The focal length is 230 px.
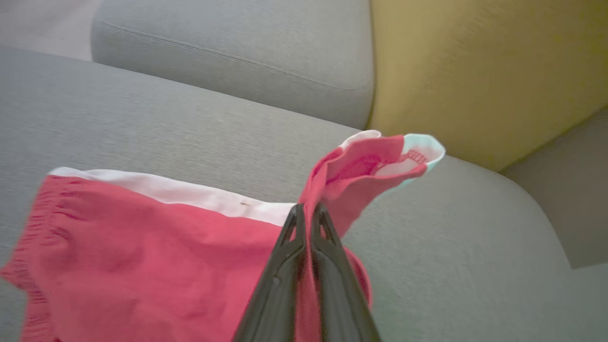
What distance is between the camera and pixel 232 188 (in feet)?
0.772

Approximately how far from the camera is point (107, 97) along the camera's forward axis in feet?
0.919

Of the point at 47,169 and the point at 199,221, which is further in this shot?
the point at 47,169

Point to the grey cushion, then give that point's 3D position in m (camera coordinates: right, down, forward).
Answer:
[166, 118], at (-0.162, -0.084, 0.274)

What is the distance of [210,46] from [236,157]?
11.76 inches

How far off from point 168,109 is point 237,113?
0.081m

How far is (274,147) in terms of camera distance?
0.906ft

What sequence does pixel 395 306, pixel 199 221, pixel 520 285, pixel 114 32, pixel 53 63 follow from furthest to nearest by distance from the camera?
1. pixel 114 32
2. pixel 53 63
3. pixel 520 285
4. pixel 395 306
5. pixel 199 221

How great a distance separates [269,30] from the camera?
0.448 m

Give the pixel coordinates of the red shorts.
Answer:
(143, 256)

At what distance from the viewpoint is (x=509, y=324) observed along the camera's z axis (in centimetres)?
21.6

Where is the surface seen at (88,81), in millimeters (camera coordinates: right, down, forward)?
(-280, -141, 292)

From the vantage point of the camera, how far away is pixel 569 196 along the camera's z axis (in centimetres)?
35.1

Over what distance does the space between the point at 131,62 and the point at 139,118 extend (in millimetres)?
261

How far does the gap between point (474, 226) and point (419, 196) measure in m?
0.069

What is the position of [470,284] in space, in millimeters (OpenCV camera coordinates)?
(164, 93, 228)

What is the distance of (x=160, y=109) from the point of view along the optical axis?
0.924 feet

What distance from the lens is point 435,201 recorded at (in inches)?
10.82

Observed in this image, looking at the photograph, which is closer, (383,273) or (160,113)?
(383,273)
